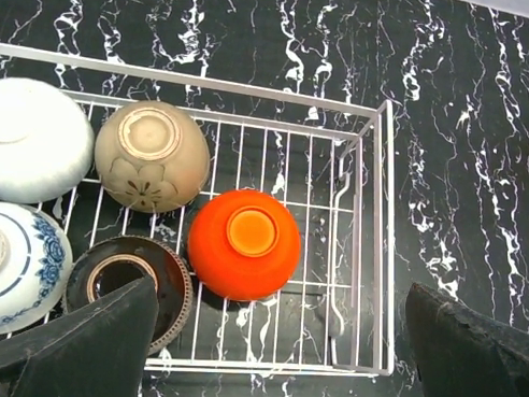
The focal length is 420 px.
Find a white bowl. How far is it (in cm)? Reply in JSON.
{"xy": [20, 135], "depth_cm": 34.4}
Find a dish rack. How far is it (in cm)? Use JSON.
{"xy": [327, 323], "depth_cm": 46.9}
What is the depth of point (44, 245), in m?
0.351
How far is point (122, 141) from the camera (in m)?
0.366
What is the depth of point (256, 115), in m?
0.520
